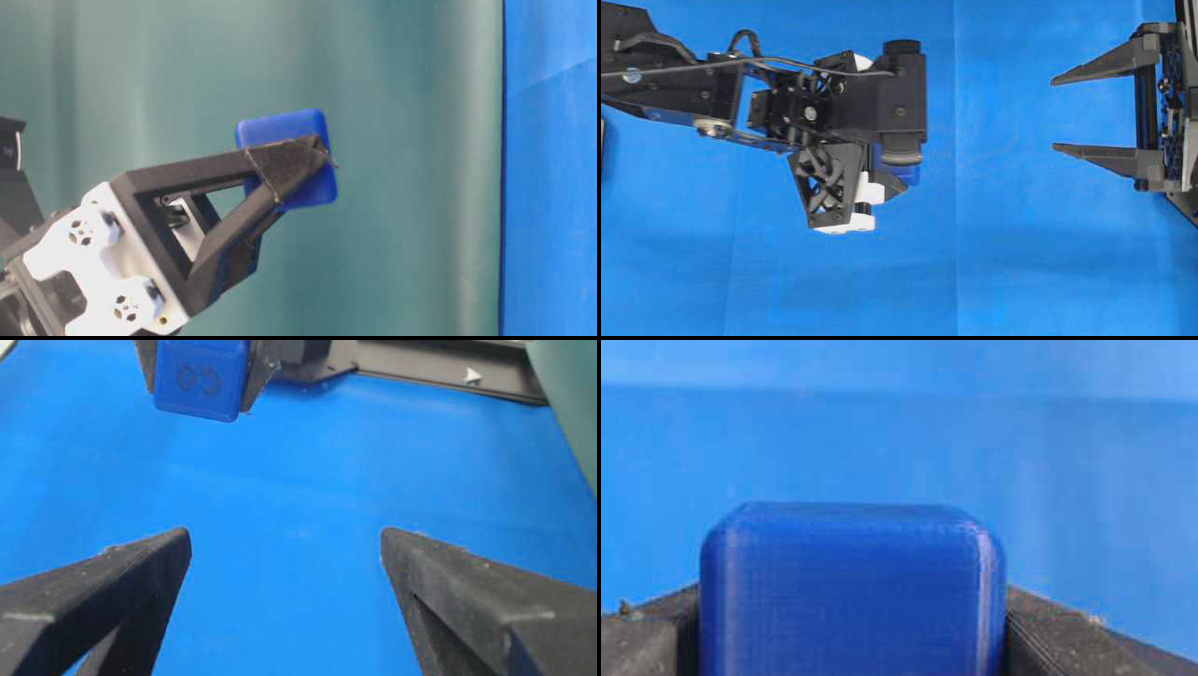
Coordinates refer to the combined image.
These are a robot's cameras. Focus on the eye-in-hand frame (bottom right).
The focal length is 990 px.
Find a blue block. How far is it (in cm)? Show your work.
Pixel: (847, 661)
Opposite edges: (700, 660), (999, 662)
Span in pixels = sqrt((999 - 700)^2 + (662 - 660)^2) = 299 px
Physical span: about 4.0 cm
Distance from the camera = focal length * physical span / span in pixels = 990 * 4.0 / 299 = 13.2 cm
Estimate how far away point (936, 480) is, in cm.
37.0
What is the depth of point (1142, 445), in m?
0.376
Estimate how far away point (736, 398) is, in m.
0.366
